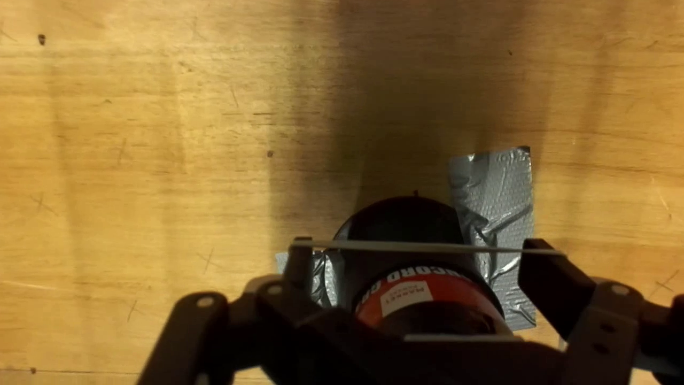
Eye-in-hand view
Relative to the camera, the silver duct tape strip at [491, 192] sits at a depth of 242 mm.
